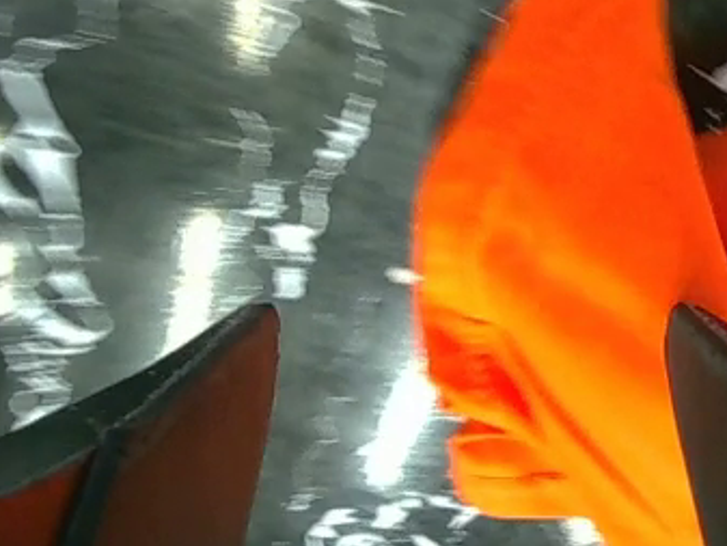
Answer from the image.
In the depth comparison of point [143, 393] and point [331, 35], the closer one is point [143, 393].
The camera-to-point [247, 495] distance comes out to 138 millimetres.
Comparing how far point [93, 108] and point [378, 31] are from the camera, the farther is point [93, 108].
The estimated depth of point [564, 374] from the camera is 183 millimetres.
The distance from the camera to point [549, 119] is 162 millimetres.
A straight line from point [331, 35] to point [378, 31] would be 11 millimetres long.
